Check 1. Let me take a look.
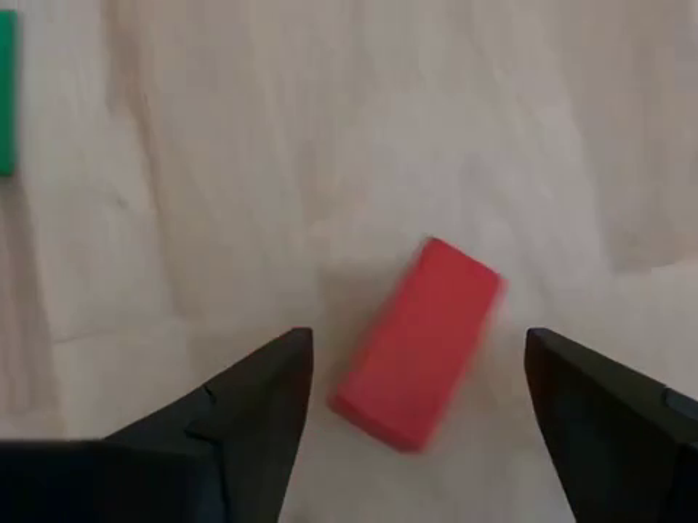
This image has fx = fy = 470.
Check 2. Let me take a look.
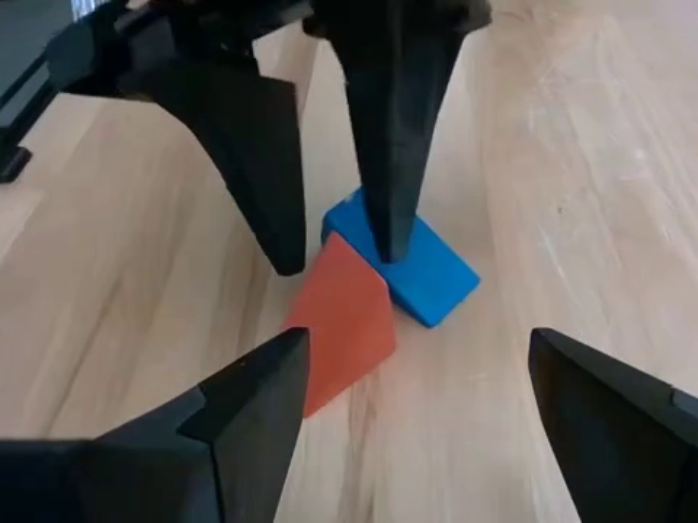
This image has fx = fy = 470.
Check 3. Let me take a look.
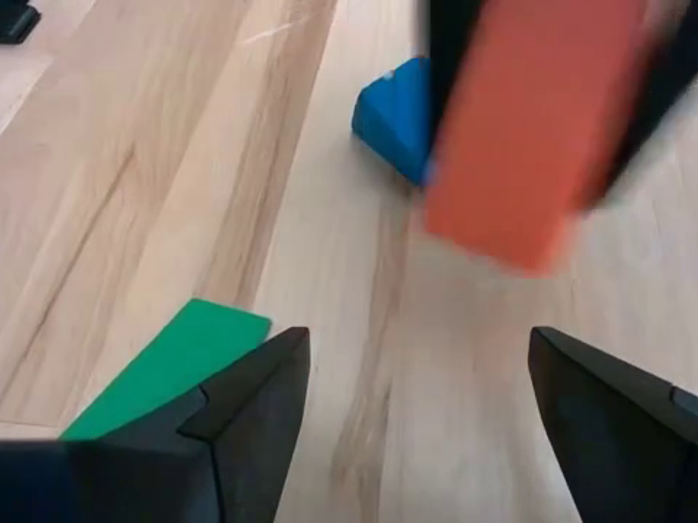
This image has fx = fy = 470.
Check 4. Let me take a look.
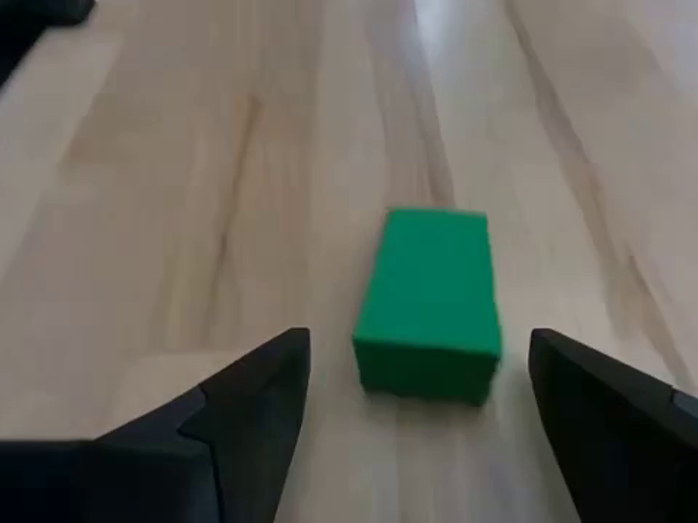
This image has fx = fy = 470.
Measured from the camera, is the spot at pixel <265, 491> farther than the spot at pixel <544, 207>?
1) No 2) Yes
1
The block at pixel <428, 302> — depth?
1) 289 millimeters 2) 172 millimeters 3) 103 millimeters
3
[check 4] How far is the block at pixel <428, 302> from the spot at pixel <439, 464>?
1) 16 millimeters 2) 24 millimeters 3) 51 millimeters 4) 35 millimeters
4
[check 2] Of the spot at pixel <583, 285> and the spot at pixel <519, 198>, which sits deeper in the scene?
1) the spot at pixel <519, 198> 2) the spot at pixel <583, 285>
1
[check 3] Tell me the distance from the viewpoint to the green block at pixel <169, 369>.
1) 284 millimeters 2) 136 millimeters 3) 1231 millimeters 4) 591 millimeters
2
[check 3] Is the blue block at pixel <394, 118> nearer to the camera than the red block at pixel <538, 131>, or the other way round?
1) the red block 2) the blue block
1
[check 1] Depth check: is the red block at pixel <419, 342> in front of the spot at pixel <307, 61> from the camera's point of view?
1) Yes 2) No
1
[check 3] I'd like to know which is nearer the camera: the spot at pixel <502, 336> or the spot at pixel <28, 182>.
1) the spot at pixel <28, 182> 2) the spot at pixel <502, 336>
2
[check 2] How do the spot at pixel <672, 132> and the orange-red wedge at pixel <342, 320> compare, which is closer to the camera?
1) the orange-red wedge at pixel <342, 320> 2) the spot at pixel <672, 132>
1
